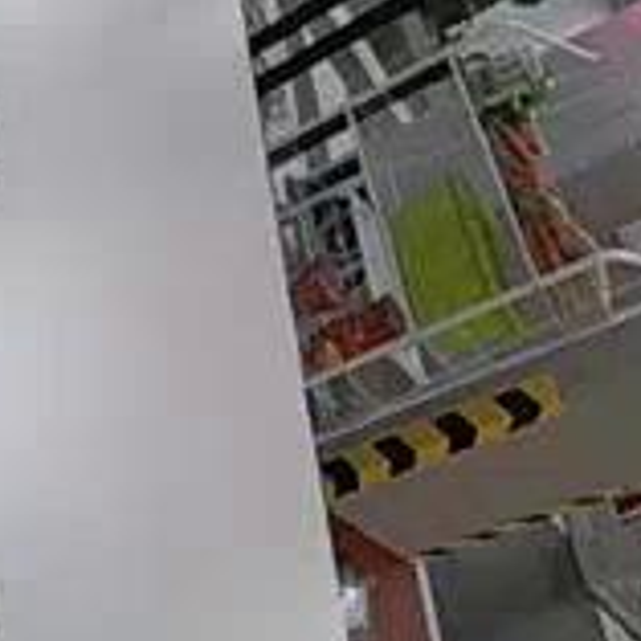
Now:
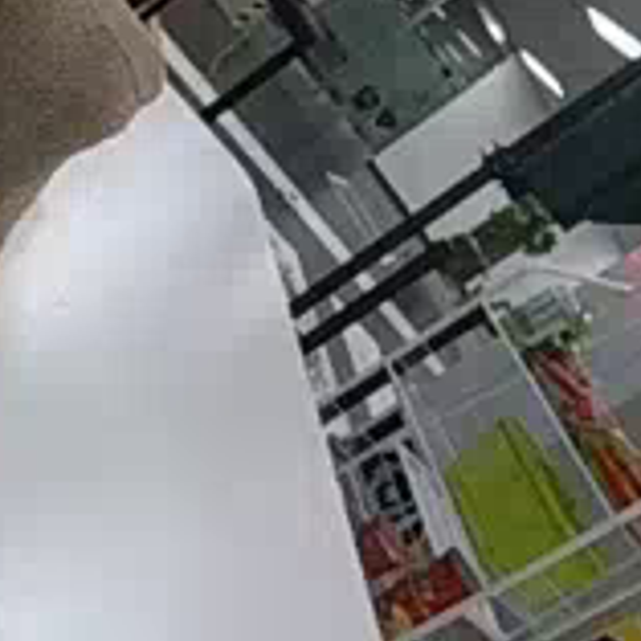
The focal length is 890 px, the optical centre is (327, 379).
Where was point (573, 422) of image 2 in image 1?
[516, 187]
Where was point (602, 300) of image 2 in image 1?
[566, 67]
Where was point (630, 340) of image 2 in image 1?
[586, 112]
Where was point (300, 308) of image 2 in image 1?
[269, 40]
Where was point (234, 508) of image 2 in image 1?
[177, 227]
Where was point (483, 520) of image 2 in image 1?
[419, 270]
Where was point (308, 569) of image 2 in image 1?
[238, 286]
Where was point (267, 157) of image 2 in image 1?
out of view
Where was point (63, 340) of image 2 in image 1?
[32, 61]
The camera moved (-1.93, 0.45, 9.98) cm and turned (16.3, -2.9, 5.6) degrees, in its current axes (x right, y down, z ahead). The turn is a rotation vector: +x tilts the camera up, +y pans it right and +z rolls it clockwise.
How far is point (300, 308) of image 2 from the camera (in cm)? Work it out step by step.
Match in image 1: (269, 40)
Lens distortion: small
With the camera's turn undone = (269, 40) rotated by (-16.3, 2.9, -5.6) degrees = (298, 313)
Disparity in y = 313 - 308 = 5 px, too small to triangulate
Depth ≈ 249.3 cm
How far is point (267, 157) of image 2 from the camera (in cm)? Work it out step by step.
Match in image 1: out of view, so can't triangulate
Depth ≈ 599.8 cm
